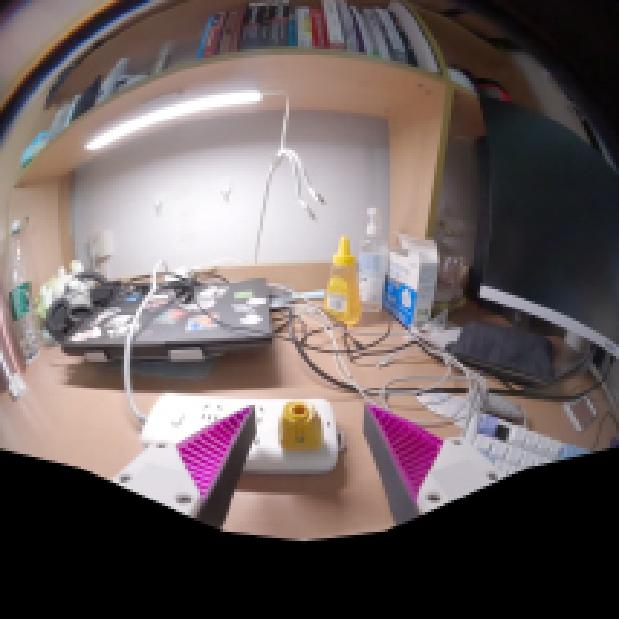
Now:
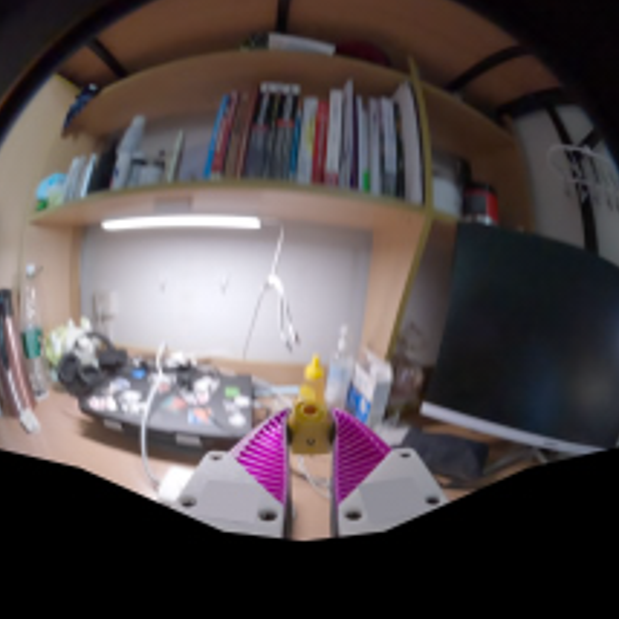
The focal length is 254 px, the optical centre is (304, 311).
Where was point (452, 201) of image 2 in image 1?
[468, 85]
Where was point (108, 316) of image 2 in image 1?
[103, 258]
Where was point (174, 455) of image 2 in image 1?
[172, 382]
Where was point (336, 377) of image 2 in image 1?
[369, 269]
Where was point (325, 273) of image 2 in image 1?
[339, 169]
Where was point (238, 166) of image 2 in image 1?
[233, 50]
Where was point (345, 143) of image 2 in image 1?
[346, 26]
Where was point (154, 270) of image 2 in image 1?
[149, 194]
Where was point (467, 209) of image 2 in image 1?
[482, 99]
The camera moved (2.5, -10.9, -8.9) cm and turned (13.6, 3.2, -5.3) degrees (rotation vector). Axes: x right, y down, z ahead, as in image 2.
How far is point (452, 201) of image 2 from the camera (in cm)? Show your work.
Same point in image 1: (468, 85)
Lens distortion: too large to triangulate
Estimated depth ≈ 45.3 cm
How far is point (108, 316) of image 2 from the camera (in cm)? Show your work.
Same point in image 1: (103, 258)
Lens distortion: too large to triangulate
Estimated depth ≈ 69.5 cm
